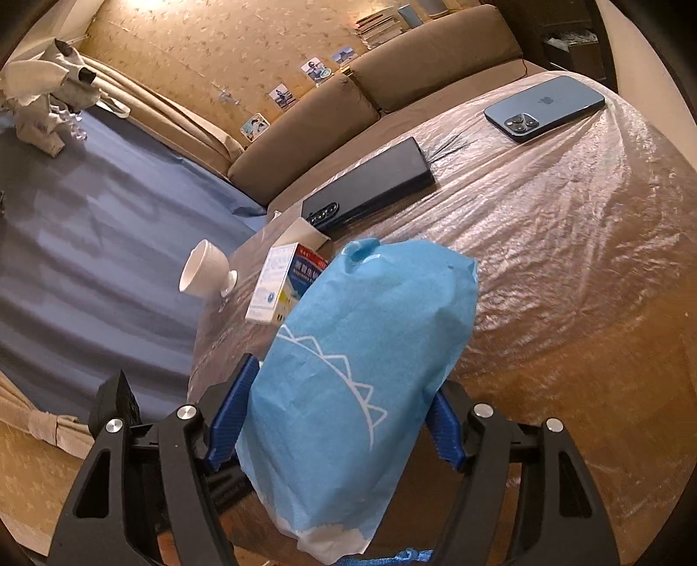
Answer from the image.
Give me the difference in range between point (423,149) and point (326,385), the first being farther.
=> ~7.2 inches
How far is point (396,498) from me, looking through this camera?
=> ~5.8 inches
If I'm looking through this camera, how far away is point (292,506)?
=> ~3.2 inches
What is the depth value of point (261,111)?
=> ~56.9 inches
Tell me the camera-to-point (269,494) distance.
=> ~3.5 inches
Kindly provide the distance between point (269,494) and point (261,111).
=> ~76.3 inches
